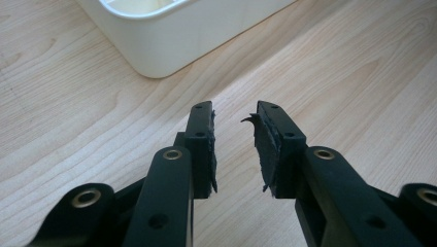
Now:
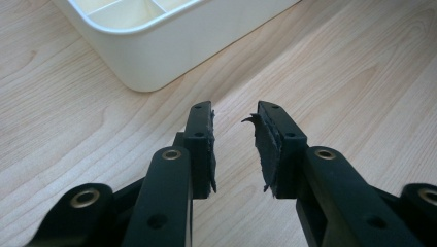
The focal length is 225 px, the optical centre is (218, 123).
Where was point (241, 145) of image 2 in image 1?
[245, 130]
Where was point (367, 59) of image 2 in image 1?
[370, 53]
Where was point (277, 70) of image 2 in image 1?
[281, 61]
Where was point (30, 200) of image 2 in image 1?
[49, 171]
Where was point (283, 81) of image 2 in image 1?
[287, 72]
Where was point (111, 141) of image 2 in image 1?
[123, 122]
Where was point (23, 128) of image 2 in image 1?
[43, 107]
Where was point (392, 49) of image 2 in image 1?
[395, 44]
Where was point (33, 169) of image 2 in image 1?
[52, 144]
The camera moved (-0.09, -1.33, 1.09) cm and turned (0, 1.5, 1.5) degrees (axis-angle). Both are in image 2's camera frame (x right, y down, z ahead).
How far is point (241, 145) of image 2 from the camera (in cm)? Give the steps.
Match in image 1: (245, 130)
Lens distortion: small
With the camera's turn undone = (245, 130) rotated by (0, -1.5, -1.5) degrees = (239, 129)
Parallax in y = 129 - 145 = -16 px
Pixels from centre = 129 - 123 = 6 px
Depth = (focal length × move down - pixels from centre × move ahead) / parallax = (225 × (-1.33) - 6 × 1.09) / (-16) = (-299.25 - 6.54) / (-16) = -305.79 / (-16) = 19.1 cm
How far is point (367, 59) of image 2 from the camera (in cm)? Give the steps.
Match in image 1: (370, 53)
Lens distortion: small
With the camera's turn undone = (370, 53) rotated by (0, -1.5, -1.5) degrees = (360, 50)
Parallax in y = 50 - 59 = -9 px, too small to triangulate
Depth ≈ 24.5 cm
